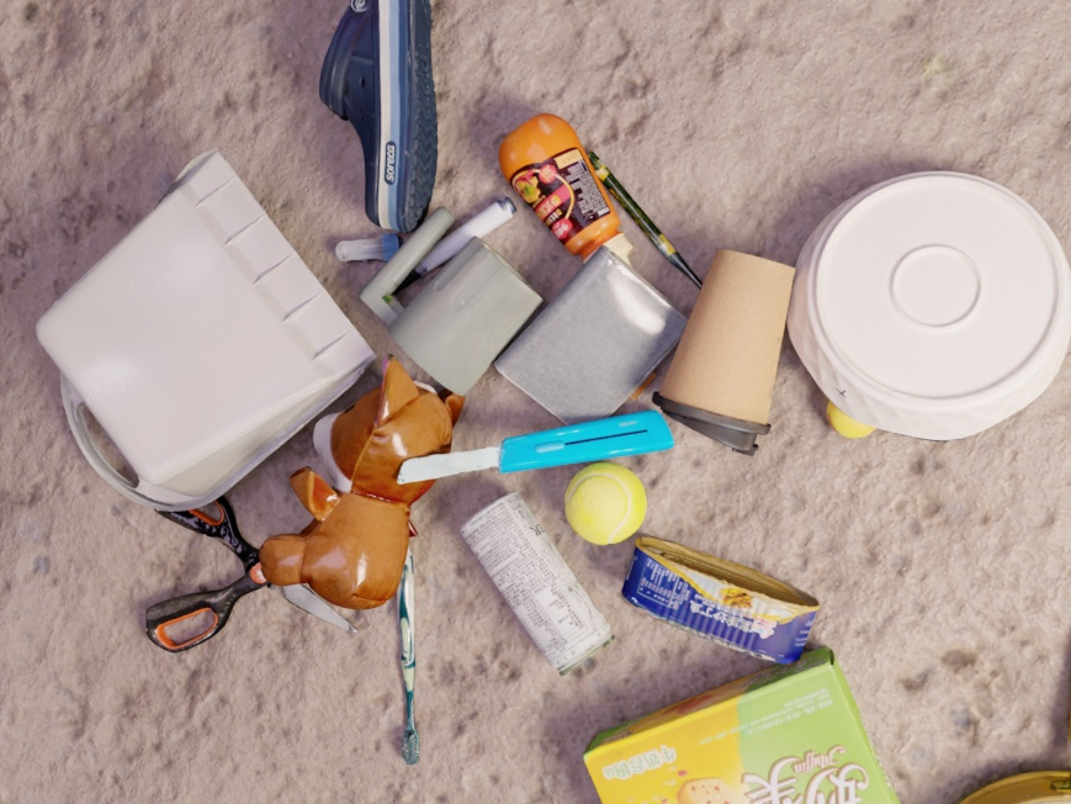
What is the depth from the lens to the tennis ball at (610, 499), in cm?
89.5
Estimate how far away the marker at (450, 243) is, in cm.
94.2
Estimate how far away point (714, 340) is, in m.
0.806
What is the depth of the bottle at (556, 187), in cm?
89.9
